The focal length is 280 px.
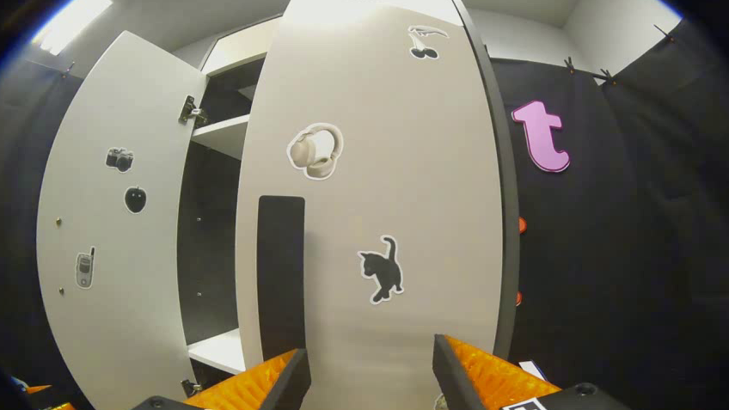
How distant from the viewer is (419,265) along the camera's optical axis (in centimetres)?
25.6

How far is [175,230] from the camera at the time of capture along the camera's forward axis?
0.42 metres

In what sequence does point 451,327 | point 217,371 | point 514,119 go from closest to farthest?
point 451,327 → point 217,371 → point 514,119

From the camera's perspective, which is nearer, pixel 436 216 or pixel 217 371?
pixel 436 216

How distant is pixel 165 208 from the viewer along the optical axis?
1.303 ft

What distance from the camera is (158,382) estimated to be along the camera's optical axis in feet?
0.95

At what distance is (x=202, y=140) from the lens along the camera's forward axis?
47.2cm

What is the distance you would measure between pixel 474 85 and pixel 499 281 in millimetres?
257

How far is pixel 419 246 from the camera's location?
0.26m

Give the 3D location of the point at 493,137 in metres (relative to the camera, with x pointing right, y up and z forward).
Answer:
(0.143, 0.088, 0.275)

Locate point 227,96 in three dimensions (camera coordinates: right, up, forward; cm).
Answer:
(-31.0, 28.9, 53.4)

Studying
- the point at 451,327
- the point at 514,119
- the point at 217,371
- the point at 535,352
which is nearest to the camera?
the point at 451,327

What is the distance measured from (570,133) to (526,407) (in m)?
0.96

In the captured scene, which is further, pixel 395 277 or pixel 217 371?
pixel 217 371

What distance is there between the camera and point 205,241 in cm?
49.8

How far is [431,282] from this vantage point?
251mm

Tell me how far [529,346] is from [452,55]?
33.47 inches

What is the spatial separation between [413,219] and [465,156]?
0.10m

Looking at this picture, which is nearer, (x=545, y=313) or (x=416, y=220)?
(x=416, y=220)

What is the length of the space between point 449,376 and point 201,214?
0.55 meters

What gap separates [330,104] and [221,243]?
437 millimetres

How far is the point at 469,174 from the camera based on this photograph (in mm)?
269

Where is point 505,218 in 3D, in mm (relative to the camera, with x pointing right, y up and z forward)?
(144, -13, 257)
